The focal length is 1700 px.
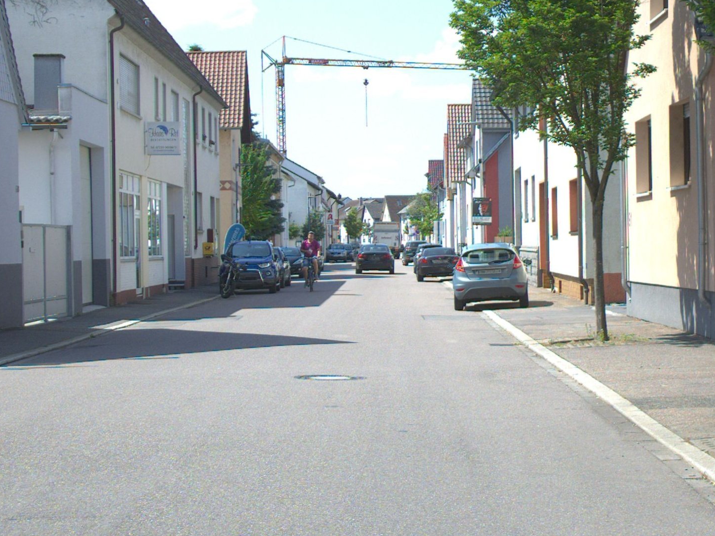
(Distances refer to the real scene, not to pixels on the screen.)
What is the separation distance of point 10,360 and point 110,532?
46.4 ft

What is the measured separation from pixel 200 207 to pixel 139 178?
41.2 ft

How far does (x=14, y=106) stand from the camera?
2984cm

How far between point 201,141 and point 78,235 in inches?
880

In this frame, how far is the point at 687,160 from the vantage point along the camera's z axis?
26634 millimetres

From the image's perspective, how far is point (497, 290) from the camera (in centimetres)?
3752

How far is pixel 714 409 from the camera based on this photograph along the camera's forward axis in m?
15.0

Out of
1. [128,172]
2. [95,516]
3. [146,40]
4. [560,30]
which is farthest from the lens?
[146,40]

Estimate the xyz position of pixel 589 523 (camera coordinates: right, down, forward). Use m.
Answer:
(1.26, 1.37, 9.20)

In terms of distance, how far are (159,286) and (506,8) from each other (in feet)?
81.0

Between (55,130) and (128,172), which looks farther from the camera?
(128,172)

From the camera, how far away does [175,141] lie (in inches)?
1839

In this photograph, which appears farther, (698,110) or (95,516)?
(698,110)

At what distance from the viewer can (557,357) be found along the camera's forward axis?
72.9 feet

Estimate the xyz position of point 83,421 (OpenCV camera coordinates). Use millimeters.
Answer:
(-2333, 1298, 14517)

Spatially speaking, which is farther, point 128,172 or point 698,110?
point 128,172

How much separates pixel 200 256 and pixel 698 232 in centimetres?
3199

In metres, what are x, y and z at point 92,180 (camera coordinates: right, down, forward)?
(-5.60, -1.83, 36.08)

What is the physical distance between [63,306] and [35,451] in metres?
21.5

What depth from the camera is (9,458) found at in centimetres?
1208

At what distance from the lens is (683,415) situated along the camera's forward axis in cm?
1454

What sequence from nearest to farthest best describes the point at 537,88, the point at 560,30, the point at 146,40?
the point at 560,30
the point at 537,88
the point at 146,40

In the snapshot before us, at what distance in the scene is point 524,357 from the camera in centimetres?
2294
